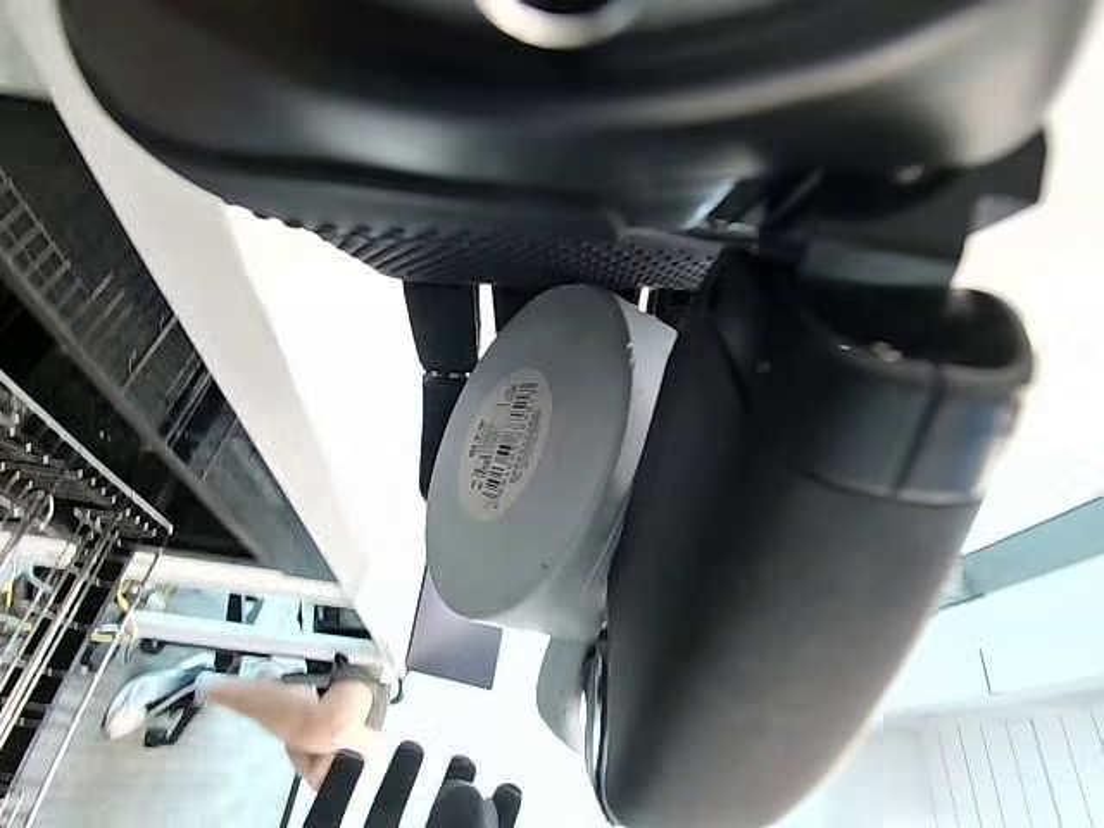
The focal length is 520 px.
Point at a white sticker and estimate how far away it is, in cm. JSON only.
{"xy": [504, 447], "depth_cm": 9.4}
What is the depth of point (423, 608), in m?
1.400
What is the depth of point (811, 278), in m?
0.048
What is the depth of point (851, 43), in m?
0.037
